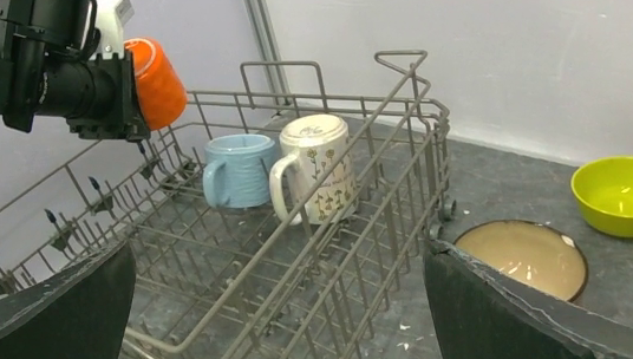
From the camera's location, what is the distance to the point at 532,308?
95 mm

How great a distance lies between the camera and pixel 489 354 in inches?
4.10

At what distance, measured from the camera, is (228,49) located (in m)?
0.99

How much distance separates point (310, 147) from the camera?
23.88 inches

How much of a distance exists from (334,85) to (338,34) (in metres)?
0.11

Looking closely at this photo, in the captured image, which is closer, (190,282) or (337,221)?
(337,221)

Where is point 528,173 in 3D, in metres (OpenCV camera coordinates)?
(0.292, -0.009, 0.728)

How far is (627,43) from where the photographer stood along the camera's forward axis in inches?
24.80

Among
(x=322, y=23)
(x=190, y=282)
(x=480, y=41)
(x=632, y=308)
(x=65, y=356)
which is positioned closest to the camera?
(x=65, y=356)

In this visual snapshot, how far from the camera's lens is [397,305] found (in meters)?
0.58

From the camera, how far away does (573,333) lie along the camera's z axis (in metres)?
0.08

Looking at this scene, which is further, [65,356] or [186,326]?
[186,326]

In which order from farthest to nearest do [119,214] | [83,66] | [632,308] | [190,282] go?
1. [119,214]
2. [190,282]
3. [632,308]
4. [83,66]

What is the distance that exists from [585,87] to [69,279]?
2.373ft

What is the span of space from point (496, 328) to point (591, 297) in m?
0.52

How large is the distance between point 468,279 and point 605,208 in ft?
1.97

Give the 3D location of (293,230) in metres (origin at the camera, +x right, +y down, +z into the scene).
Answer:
(-0.034, 0.074, 0.731)

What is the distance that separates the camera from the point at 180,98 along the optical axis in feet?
2.07

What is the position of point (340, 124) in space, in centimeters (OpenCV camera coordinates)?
(2.8, -6.7, 63.0)

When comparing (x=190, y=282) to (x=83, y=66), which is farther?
(x=190, y=282)

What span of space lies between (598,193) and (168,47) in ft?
2.31

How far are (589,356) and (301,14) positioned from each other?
94.7 centimetres

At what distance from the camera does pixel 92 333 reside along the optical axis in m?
0.11
